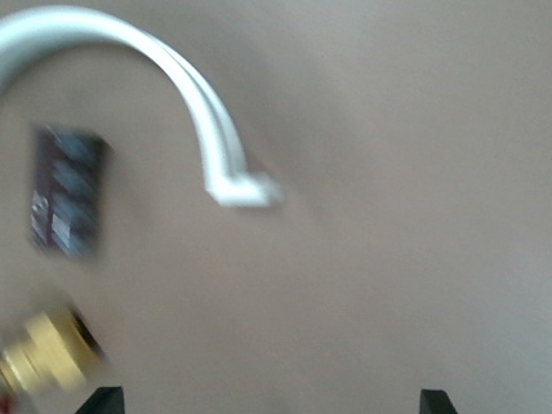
What is the longest measurement of the dark brown cylindrical capacitor?
(A) 0.061 meters
(B) 0.130 meters
-> (A) 0.061 meters
